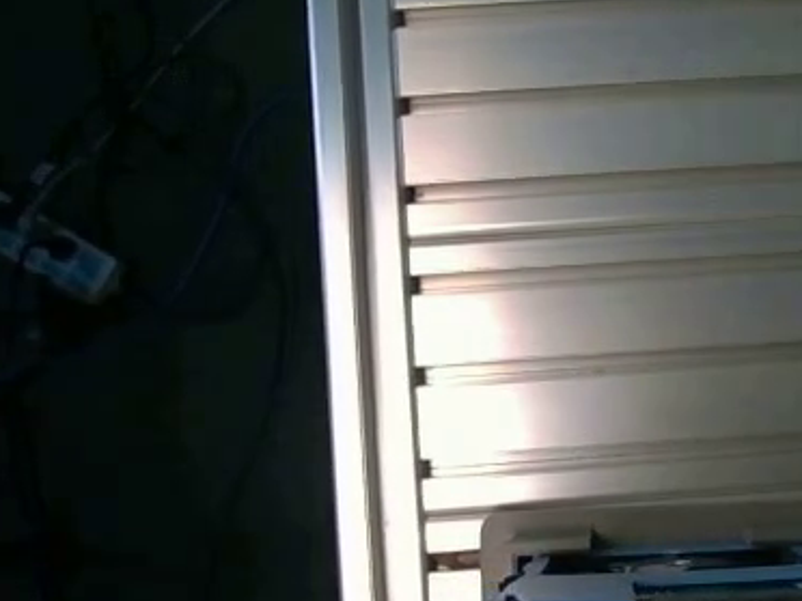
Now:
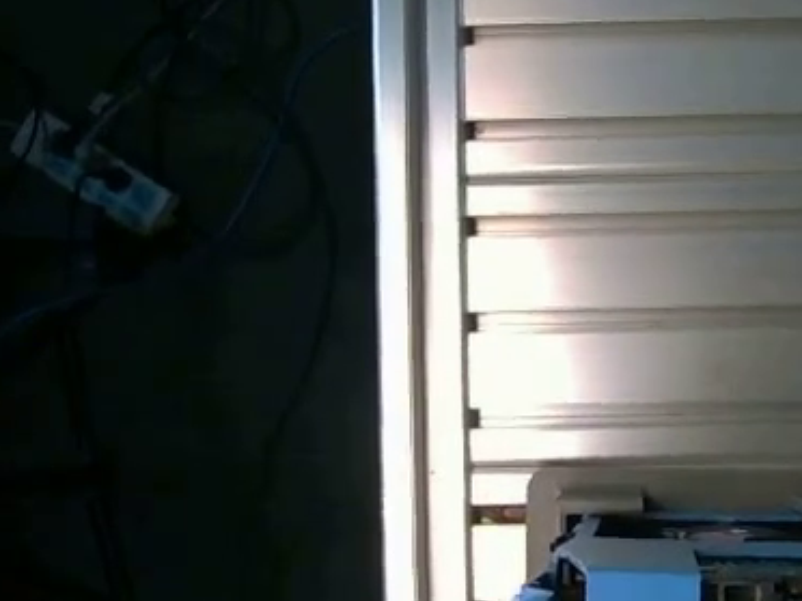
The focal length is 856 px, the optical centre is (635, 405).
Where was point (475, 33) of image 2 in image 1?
[411, 103]
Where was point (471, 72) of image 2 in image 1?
[408, 139]
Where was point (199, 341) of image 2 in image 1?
[150, 406]
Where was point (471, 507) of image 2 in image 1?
[426, 555]
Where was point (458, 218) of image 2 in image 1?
[402, 277]
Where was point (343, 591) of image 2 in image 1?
out of view
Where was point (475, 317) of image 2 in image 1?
[423, 371]
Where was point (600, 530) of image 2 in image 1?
[547, 569]
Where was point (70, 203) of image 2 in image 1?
[14, 274]
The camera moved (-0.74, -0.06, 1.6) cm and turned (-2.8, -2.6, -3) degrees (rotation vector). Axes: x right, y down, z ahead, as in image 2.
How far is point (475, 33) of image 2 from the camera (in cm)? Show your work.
Same point in image 1: (411, 103)
Lens distortion: small
With the camera's turn undone = (411, 103) rotated by (2.8, 2.6, 3) degrees = (465, 48)
Disparity in y = 48 − 33 = 15 px
Pixels from centre = 48 − 405 = -357 px
Depth = (focal length × move down − pixels from centre × move ahead) / disparity = (856 × (-0.06) − (-357) × 1.6) / 15 = (-51.36 − (-571.2)) / 15 = 519.84 / 15 = 34.7 cm
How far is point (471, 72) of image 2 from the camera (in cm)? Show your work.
Same point in image 1: (408, 139)
Lens distortion: small
With the camera's turn undone = (408, 139) rotated by (2.8, 2.6, 3) degrees = (461, 85)
Disparity in y = 85 − 72 = 13 px
Pixels from centre = 85 − 405 = -320 px
Depth = (focal length × move down − pixels from centre × move ahead) / disparity = (856 × (-0.06) − (-320) × 1.6) / 13 = (-51.36 − (-512)) / 13 = 460.64 / 13 = 35.4 cm
